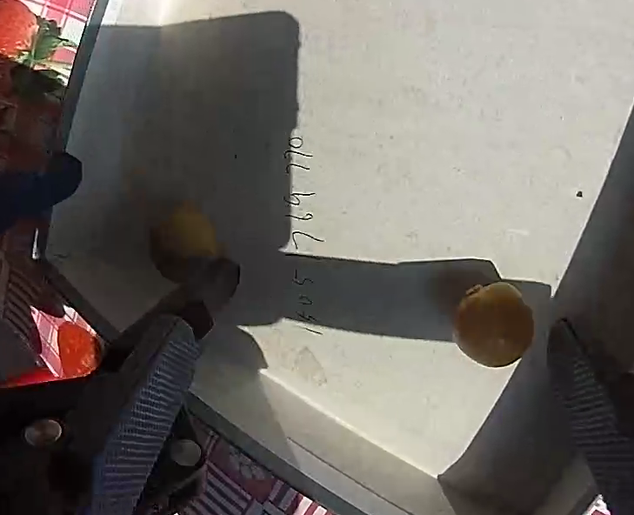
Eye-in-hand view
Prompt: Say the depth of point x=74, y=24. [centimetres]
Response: I'd say 21.5cm.

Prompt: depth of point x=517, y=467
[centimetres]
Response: Approximately 15.1cm.

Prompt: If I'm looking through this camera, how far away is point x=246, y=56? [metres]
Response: Point x=246, y=56 sits about 0.177m away.

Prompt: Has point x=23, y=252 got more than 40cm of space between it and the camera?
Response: nope

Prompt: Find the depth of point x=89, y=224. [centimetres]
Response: I'd say 21.1cm.

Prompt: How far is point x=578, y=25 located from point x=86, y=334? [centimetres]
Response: Looks like 24.4cm.

